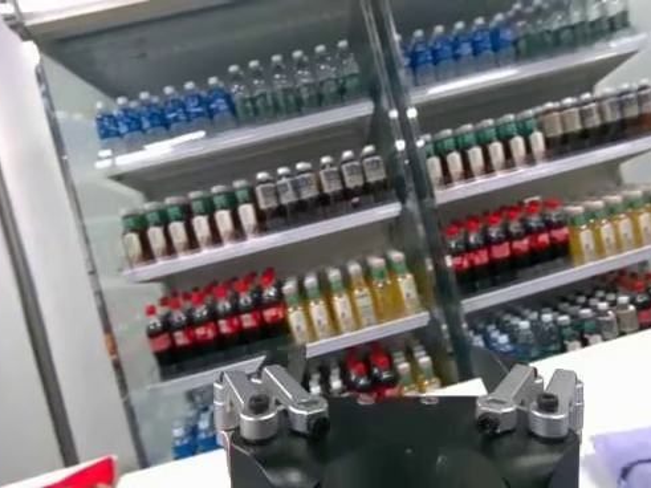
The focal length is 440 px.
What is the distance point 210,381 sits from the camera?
135.2 centimetres

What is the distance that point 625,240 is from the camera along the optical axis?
137.6 centimetres

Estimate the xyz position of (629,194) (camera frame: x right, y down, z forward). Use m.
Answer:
(1.029, -0.169, 1.394)

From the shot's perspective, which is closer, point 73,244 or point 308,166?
point 308,166

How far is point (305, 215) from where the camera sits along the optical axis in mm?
1406

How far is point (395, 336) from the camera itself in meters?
1.56

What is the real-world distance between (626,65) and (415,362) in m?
1.32

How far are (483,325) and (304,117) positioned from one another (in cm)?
95.7

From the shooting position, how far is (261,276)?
4.803 feet

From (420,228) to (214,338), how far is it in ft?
2.34

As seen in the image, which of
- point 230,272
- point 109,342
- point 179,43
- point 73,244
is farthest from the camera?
point 73,244

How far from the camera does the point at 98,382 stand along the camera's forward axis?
6.611 feet

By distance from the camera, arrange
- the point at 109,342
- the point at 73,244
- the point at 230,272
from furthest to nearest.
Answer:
the point at 73,244 > the point at 230,272 > the point at 109,342

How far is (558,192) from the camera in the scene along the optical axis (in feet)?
5.48

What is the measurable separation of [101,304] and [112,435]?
3.568 ft

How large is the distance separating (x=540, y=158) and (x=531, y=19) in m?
0.47

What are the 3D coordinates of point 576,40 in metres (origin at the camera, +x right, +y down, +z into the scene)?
(0.857, -0.696, 1.428)

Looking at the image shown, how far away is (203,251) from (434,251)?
70.3cm

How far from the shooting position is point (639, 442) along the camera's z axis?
0.34m

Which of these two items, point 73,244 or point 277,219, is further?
point 73,244

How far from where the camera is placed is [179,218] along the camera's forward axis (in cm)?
140.4

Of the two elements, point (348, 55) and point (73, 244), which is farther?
point (73, 244)

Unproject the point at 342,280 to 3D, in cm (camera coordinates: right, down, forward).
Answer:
(5.8, 11.8, 141.7)
